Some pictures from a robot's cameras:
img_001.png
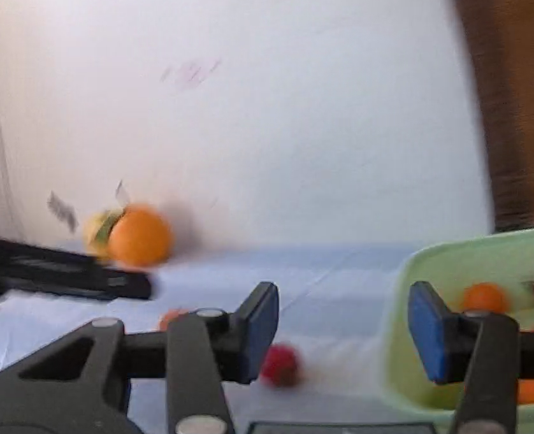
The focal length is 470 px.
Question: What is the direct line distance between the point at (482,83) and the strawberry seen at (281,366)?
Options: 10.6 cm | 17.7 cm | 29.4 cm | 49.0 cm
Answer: 29.4 cm

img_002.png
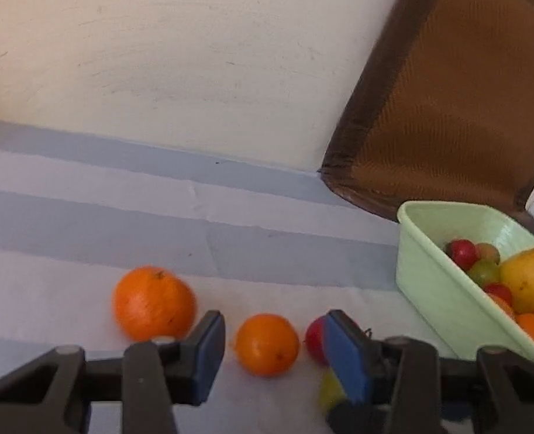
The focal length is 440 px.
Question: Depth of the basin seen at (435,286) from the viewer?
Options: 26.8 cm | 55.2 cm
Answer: 26.8 cm

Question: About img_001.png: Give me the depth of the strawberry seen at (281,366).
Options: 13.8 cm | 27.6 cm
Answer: 27.6 cm

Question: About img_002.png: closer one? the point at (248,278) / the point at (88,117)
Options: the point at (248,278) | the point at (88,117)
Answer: the point at (248,278)

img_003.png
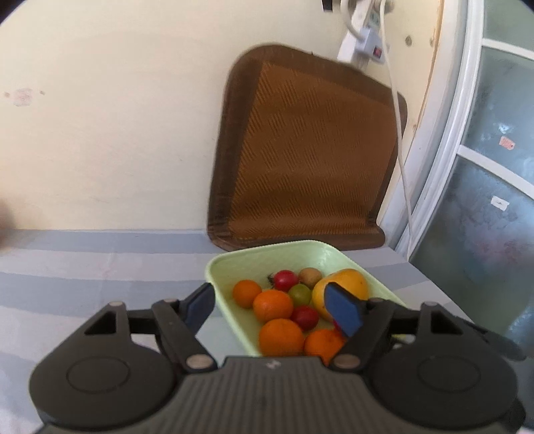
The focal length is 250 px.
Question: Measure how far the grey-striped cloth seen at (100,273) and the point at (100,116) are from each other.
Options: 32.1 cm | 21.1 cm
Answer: 21.1 cm

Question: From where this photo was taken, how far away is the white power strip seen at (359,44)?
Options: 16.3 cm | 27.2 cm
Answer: 27.2 cm

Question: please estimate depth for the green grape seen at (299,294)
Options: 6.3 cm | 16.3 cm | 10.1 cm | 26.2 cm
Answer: 26.2 cm

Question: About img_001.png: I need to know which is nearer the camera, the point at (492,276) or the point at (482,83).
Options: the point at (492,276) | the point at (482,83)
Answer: the point at (492,276)

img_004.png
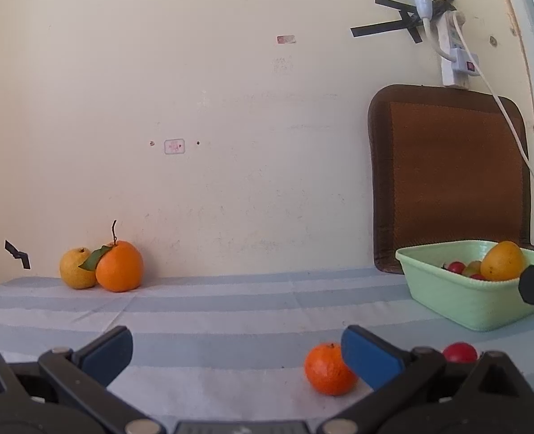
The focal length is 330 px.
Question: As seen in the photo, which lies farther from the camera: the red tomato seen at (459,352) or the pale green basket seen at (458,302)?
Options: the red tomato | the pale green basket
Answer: the pale green basket

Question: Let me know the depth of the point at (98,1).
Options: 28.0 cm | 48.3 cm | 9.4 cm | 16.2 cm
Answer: 48.3 cm

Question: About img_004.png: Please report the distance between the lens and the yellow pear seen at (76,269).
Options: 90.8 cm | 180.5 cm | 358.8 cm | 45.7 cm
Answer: 45.7 cm

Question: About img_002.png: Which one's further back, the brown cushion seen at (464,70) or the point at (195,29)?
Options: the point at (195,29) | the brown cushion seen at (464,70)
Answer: the brown cushion seen at (464,70)

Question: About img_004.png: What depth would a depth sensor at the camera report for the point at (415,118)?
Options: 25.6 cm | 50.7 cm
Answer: 50.7 cm

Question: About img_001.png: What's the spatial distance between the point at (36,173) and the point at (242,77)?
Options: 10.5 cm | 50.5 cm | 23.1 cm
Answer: 50.5 cm

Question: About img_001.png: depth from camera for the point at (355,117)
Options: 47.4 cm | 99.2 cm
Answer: 47.4 cm

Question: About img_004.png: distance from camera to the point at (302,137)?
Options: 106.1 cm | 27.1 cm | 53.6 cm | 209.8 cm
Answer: 53.6 cm

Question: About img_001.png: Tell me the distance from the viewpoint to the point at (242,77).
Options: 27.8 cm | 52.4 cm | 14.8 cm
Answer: 52.4 cm

